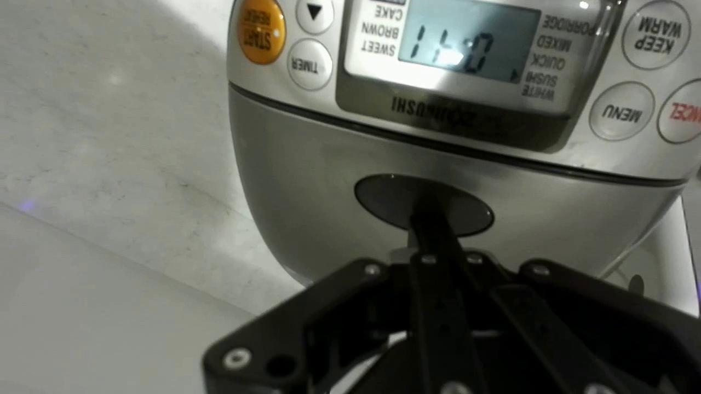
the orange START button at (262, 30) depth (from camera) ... 16 cm
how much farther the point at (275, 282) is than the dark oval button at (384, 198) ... 59 cm
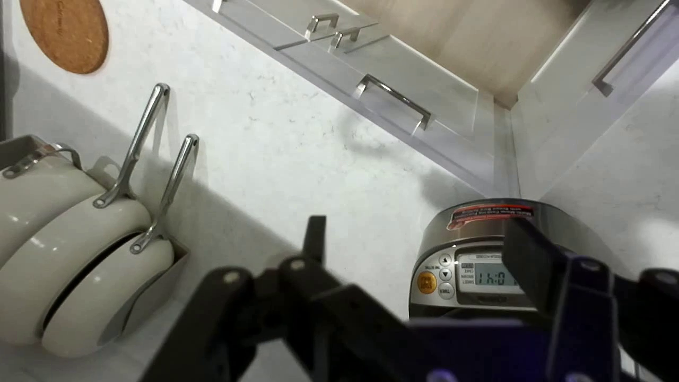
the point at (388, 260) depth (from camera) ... 67 cm
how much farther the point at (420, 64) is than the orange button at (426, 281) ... 72 cm
